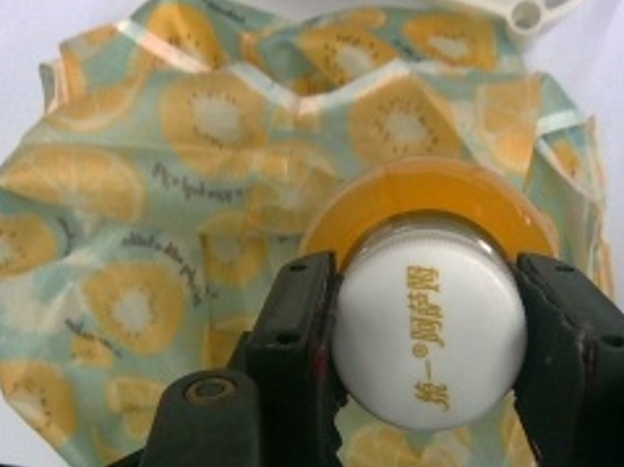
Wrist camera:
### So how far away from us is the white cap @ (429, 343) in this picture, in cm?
9.2 centimeters.

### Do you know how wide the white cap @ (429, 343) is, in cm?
3.0 centimeters.

